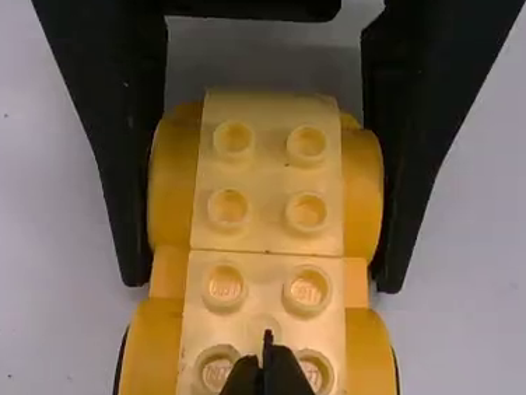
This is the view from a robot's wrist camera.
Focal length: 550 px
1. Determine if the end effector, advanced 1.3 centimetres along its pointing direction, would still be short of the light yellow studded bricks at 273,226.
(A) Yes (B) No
A
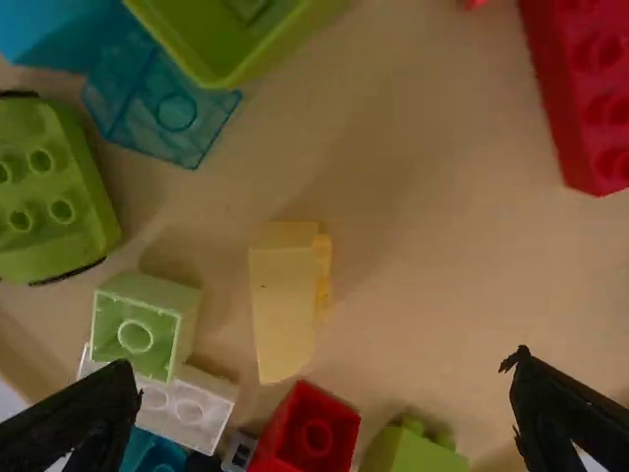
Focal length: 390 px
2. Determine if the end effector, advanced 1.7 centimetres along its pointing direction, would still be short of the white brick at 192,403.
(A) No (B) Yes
B
